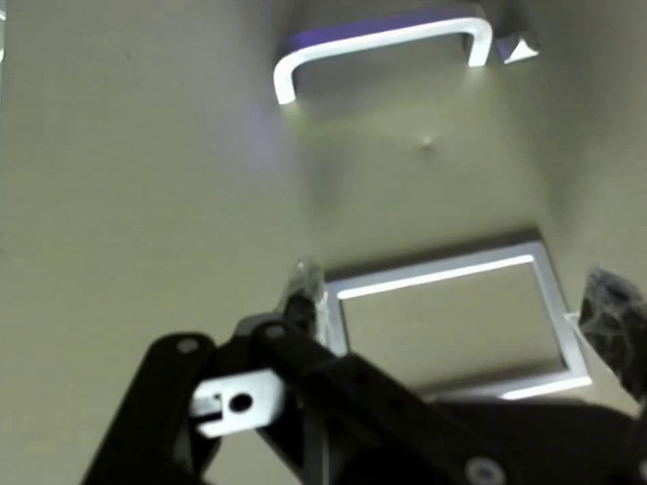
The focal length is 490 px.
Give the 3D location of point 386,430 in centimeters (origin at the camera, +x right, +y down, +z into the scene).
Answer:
(1.0, 3.0, 7.8)

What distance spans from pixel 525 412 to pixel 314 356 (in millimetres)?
43

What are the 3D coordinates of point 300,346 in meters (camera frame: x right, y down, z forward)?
(-0.005, 0.023, 0.111)

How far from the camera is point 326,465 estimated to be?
101 millimetres

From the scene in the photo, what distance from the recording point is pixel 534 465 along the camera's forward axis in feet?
0.258

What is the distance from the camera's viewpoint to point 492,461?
2.74 inches

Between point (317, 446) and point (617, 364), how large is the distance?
91mm

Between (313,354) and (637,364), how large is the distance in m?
0.088

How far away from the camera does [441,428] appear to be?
7.6cm

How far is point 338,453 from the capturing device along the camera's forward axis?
10.1cm

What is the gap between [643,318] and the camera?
12.5cm

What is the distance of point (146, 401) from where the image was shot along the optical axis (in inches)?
3.63

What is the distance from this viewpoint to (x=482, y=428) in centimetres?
8.6

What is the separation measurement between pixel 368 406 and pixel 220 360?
42mm
